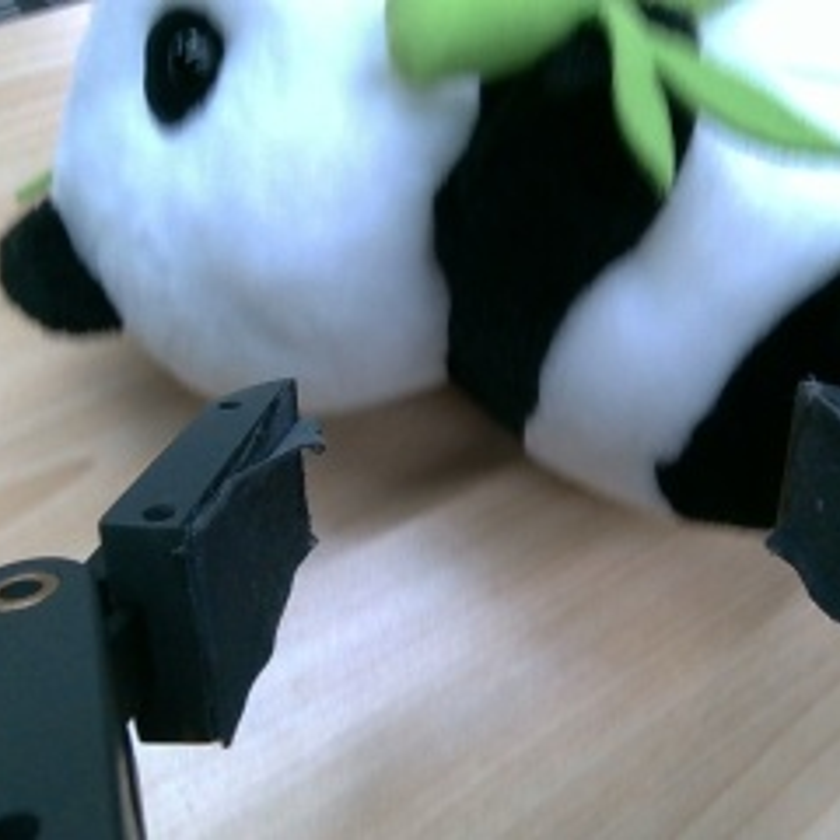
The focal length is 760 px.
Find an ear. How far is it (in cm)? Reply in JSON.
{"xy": [50, 285], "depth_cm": 17.4}
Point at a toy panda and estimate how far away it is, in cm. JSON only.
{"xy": [341, 225], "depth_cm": 14.4}
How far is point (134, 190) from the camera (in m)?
0.157
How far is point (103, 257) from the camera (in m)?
0.166
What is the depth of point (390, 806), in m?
0.167
